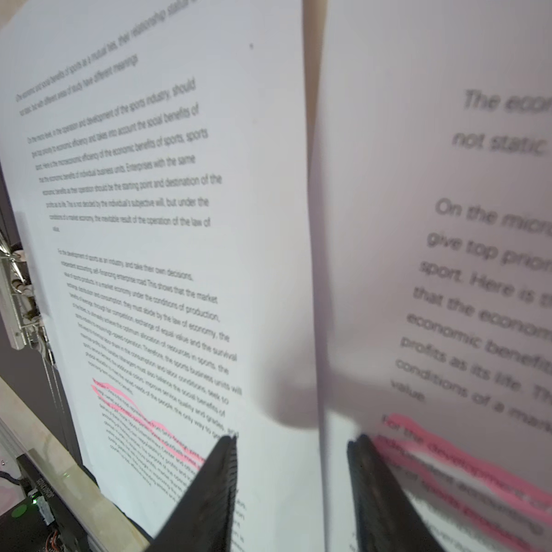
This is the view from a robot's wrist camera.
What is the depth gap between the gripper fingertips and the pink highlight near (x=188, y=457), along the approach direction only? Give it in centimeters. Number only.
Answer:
4.0
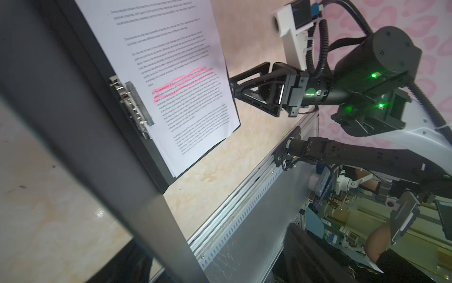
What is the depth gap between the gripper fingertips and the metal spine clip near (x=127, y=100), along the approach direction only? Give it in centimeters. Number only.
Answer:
18.6
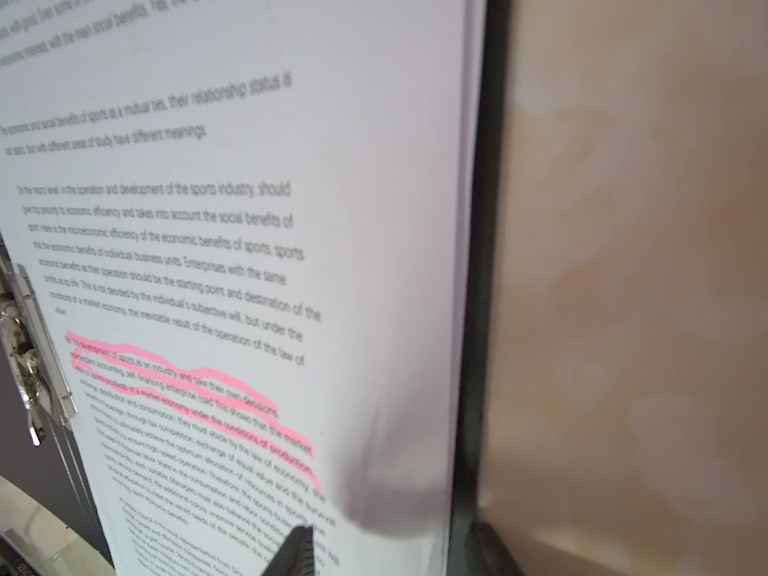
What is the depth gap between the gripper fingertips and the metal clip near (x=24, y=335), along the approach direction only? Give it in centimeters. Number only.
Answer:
10.1
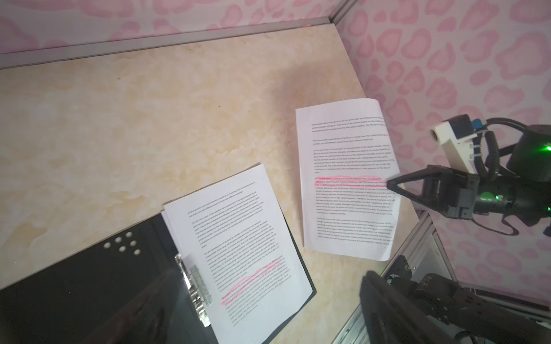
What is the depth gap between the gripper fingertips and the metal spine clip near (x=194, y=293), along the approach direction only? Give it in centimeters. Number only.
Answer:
15.3
